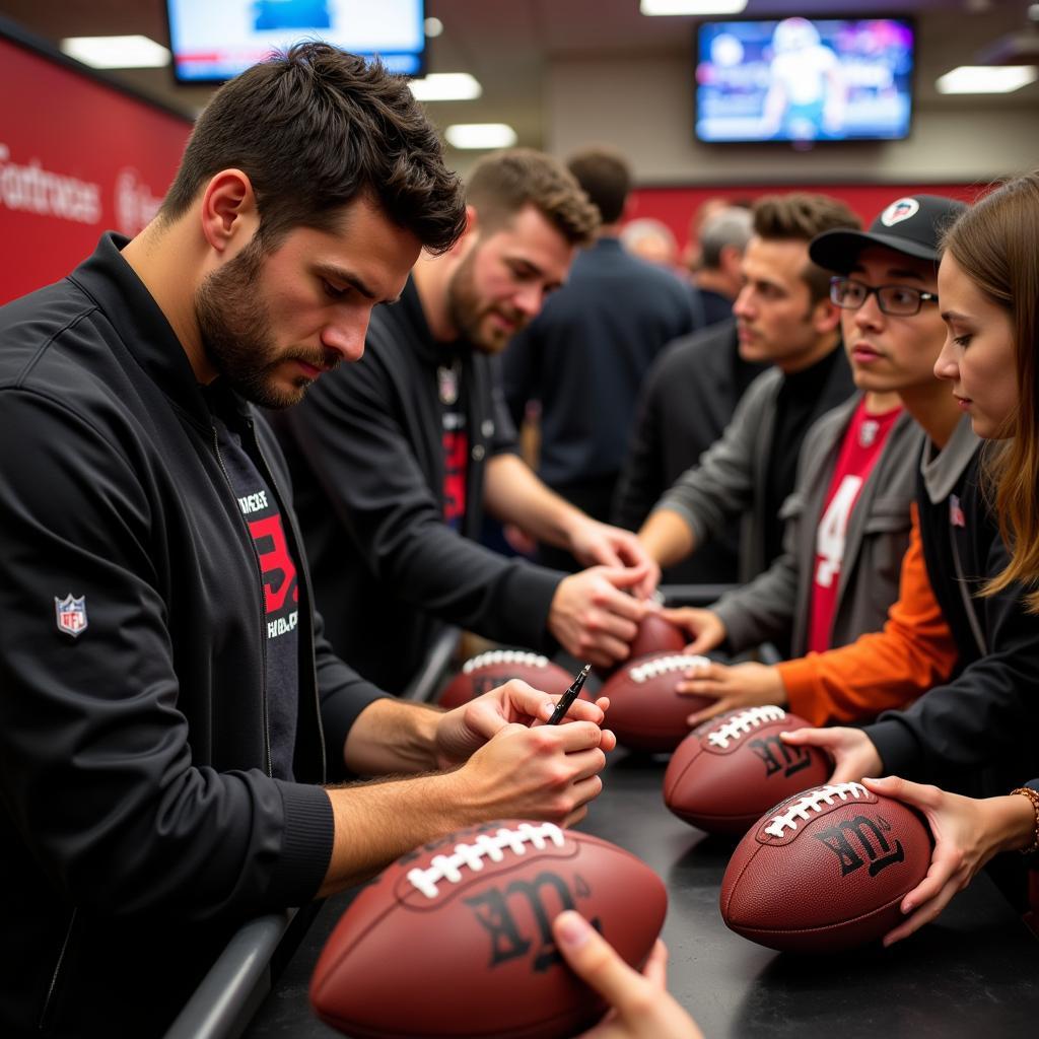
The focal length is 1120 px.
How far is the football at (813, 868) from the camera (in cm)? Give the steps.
Endpoints: (726, 867), (929, 867)
Physical size ~ 23.6 cm
Size in pixels = 929 - 726 = 203 px
Distance = focal length * physical size / size in pixels = 1120 * 23.6 / 203 = 130.2 cm
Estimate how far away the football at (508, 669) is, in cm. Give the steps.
Endpoints: (439, 693), (573, 675)
Physical size ~ 24.9 cm
Size in pixels = sqrt((573 - 439)**2 + (693 - 675)**2) = 135 px
Distance = focal length * physical size / size in pixels = 1120 * 24.9 / 135 = 206.6 cm
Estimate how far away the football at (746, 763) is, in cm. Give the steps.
Endpoints: (665, 806), (801, 722)
Physical size ~ 23.1 cm
Size in pixels = sqrt((801 - 665)**2 + (806 - 722)**2) = 160 px
Distance = focal length * physical size / size in pixels = 1120 * 23.1 / 160 = 161.7 cm
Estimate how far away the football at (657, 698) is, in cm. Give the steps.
Endpoints: (608, 703), (707, 703)
Physical size ~ 17.1 cm
Size in pixels = 707 - 608 = 99 px
Distance = focal length * physical size / size in pixels = 1120 * 17.1 / 99 = 193.5 cm
